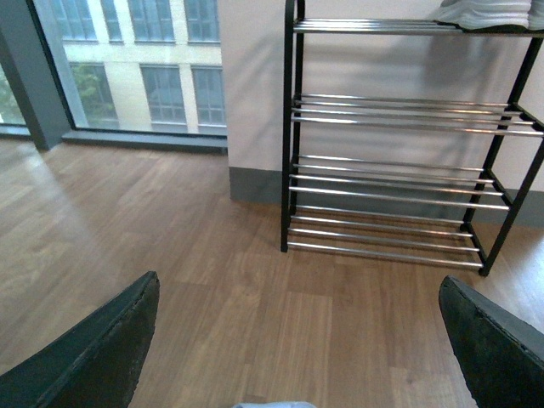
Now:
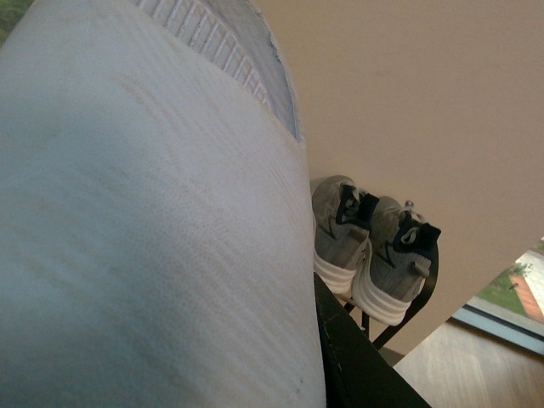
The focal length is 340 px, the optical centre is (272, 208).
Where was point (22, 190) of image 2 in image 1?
out of view
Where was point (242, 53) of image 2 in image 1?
out of view
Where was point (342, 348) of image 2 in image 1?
on the gripper
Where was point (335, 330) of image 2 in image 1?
on the gripper
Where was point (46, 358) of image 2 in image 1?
out of view
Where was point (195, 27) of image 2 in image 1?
out of view
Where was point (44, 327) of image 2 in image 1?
out of view
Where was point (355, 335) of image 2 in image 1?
on the gripper
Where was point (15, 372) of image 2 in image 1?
out of view
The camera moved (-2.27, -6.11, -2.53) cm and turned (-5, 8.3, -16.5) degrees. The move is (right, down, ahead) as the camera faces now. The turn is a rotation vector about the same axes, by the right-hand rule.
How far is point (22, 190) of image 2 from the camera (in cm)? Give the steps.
Same point in image 1: out of view, so can't triangulate
Depth ≈ 6.3 cm
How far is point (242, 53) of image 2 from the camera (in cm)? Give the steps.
Same point in image 1: out of view, so can't triangulate
Depth ≈ 8.2 cm
